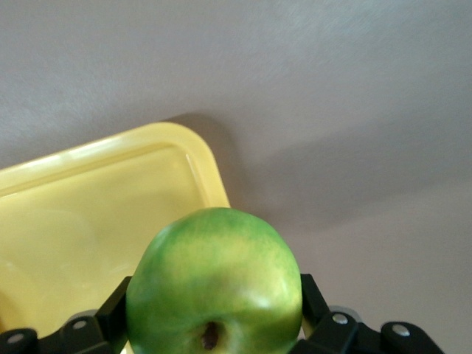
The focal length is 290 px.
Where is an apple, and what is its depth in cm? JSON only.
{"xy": [215, 285], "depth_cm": 10.8}
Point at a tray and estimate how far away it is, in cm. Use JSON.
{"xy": [84, 208], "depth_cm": 23.7}
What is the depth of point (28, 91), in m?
0.218
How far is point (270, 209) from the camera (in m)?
0.252
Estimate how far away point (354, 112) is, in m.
0.223
